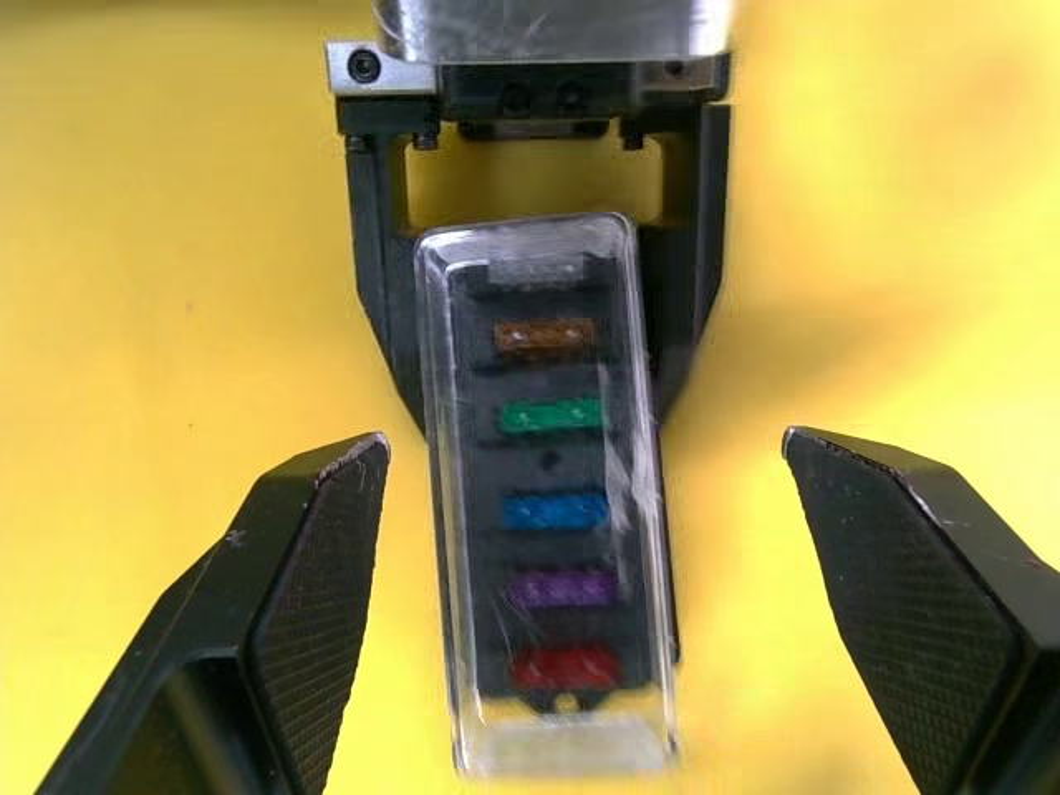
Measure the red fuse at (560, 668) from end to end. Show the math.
Actual size ~ 2.0 cm
Endpoints: (512, 670), (616, 666)
Apparent size = sqrt((616 - 512)**2 + (670 - 666)**2) = 104 px
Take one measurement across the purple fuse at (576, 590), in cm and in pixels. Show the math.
Actual size ~ 2.0 cm
Endpoints: (509, 590), (616, 590)
Apparent size = 616 - 509 = 107 px
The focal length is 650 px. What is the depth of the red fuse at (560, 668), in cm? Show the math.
Distance from the camera = focal length * actual size / apparent size = 650 * 2.0 / 104 = 12.5 cm
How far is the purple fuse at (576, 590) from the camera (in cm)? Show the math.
Distance from the camera = focal length * actual size / apparent size = 650 * 2.0 / 107 = 12.1 cm
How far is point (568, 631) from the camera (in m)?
0.123
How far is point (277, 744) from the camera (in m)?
0.063
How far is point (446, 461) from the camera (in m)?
0.125
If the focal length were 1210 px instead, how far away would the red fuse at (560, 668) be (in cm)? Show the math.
Distance from the camera = focal length * actual size / apparent size = 1210 * 2.0 / 104 = 23.3 cm
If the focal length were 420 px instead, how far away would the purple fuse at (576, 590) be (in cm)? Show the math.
Distance from the camera = focal length * actual size / apparent size = 420 * 2.0 / 107 = 7.9 cm
